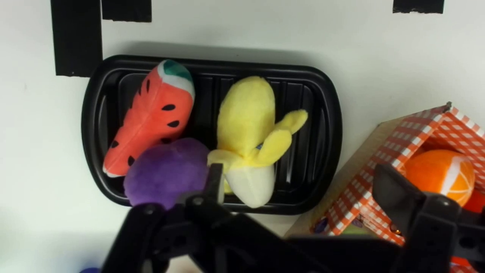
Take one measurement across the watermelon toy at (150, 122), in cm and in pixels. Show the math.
True size ≈ 5.1 cm
Edges: (127, 111), (177, 136)
Apparent size = √((177 − 127)² + (136 − 111)²) = 56 px
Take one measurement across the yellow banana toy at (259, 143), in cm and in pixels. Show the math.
True size ≈ 6.7 cm
Edges: (217, 124), (283, 155)
Apparent size = √((283 − 217)² + (155 − 124)²) = 73 px
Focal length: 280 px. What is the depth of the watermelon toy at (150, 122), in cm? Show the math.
Depth = focal length × true size ÷ apparent size = 280 × 5.1 ÷ 56 = 25.5 cm
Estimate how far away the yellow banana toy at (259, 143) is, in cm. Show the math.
Depth = focal length × true size ÷ apparent size = 280 × 6.7 ÷ 73 = 25.7 cm
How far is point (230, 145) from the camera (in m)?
0.250
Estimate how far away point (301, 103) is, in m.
0.296
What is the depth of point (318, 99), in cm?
27.9
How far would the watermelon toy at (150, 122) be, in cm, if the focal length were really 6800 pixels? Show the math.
Depth = focal length × true size ÷ apparent size = 6800 × 5.1 ÷ 56 = 619.3 cm
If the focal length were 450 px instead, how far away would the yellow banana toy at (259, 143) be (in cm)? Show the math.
Depth = focal length × true size ÷ apparent size = 450 × 6.7 ÷ 73 = 41.3 cm
